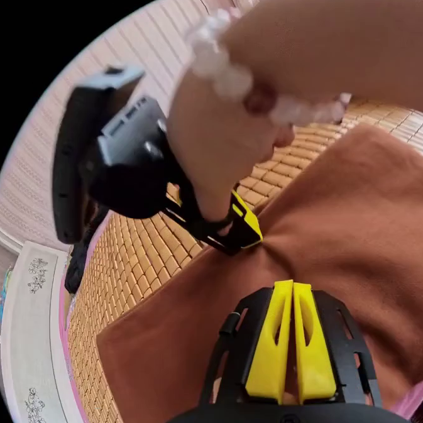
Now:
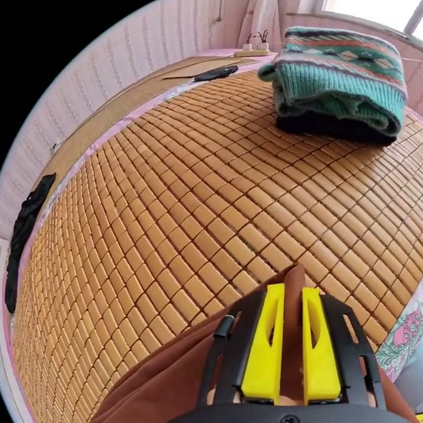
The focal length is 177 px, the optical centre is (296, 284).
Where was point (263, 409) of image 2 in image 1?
on the gripper
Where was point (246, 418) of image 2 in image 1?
on the gripper
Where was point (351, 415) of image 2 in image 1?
on the gripper
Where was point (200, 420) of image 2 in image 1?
on the gripper
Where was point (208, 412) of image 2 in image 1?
on the gripper
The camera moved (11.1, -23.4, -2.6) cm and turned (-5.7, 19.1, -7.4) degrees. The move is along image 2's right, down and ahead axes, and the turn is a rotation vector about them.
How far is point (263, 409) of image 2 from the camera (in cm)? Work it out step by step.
In image 1: it moves with the camera, so can't triangulate
Depth ≈ 5.0 cm
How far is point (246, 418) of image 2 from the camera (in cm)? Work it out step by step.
In image 1: it moves with the camera, so can't triangulate
Depth ≈ 4.6 cm
